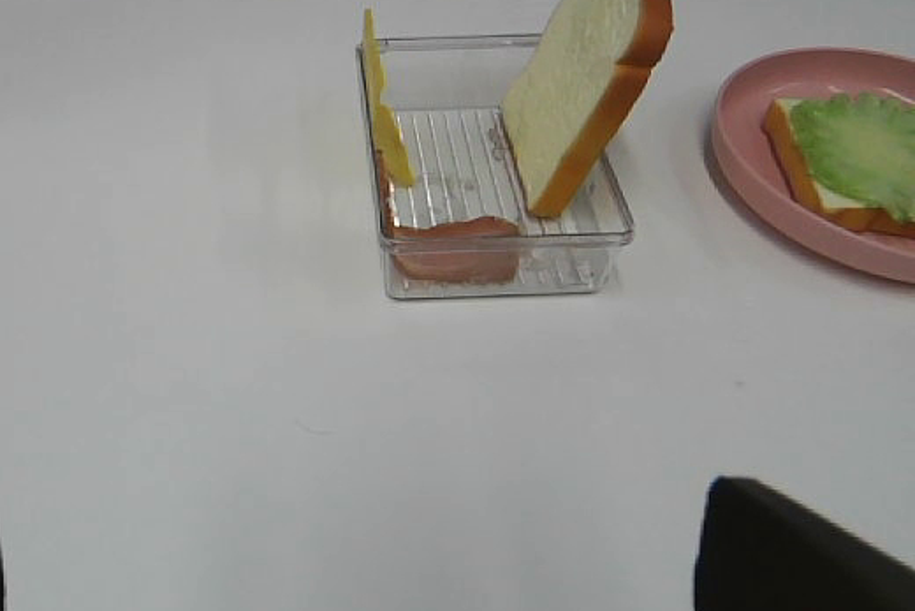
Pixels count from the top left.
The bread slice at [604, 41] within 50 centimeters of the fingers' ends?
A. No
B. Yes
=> B
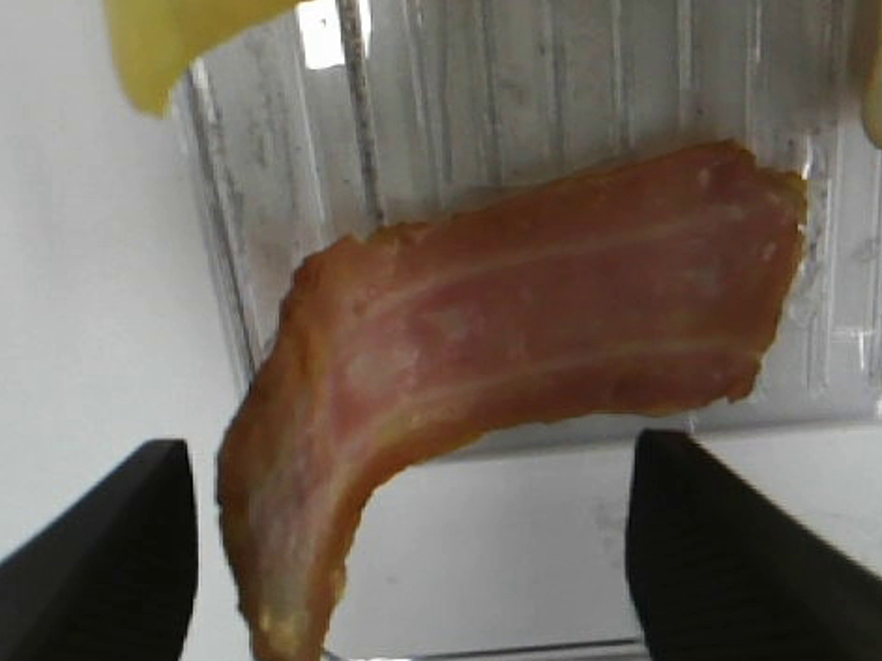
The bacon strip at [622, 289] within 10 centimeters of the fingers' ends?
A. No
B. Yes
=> B
